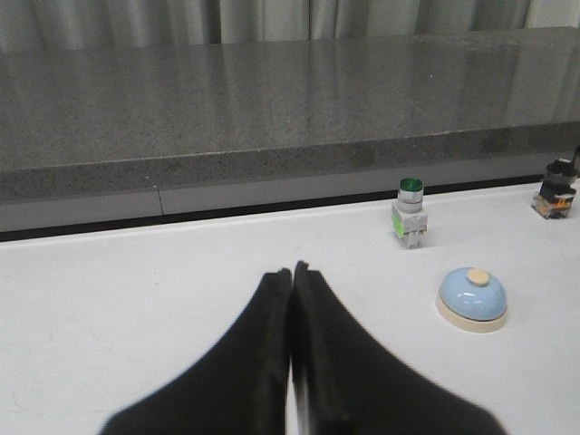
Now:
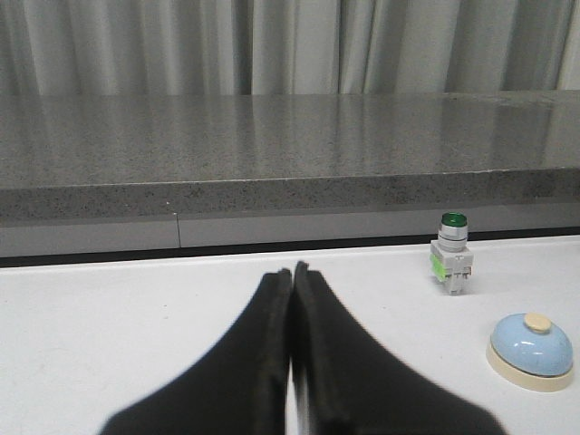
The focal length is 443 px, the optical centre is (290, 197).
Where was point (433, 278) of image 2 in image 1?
[394, 234]
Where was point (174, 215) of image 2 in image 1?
[155, 187]
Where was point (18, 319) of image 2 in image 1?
[21, 293]
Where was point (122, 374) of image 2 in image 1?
[123, 339]
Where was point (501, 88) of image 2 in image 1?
[471, 26]
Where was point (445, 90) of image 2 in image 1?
[416, 31]
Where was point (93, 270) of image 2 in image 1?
[84, 241]
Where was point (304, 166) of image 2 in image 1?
[275, 133]
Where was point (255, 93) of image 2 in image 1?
[225, 42]
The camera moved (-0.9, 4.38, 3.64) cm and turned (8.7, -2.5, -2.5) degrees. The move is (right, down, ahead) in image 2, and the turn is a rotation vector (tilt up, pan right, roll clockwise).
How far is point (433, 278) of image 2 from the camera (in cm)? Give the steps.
In image 1: (394, 234)
Lens distortion: small
Corrected for the turn = (394, 234) rotated by (-8.7, 2.5, 2.5) degrees = (414, 309)
Parallax in y = 309 - 278 = 31 px
Pixels from centre = 309 - 197 = 112 px
Depth = (focal length · move down - pixels from centre · move ahead) / parallax = (443 · 4.38 - 112 · 3.64) / 31 = (1940.34 - 407.68) / 31 = 1532.66 / 31 = 49.4 cm
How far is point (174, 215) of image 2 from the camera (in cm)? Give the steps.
In image 1: (155, 187)
Lens distortion: small
Corrected for the turn = (155, 187) rotated by (-8.7, 2.5, 2.5) degrees = (174, 249)
Parallax in y = 249 - 215 = 34 px
Pixels from centre = 249 - 197 = 52 px
Depth = (focal length · move down - pixels from centre · move ahead) / parallax = (443 · 4.38 - 52 · 3.64) / 34 = (1940.34 - 189.28) / 34 = 1751.06 / 34 = 51.5 cm
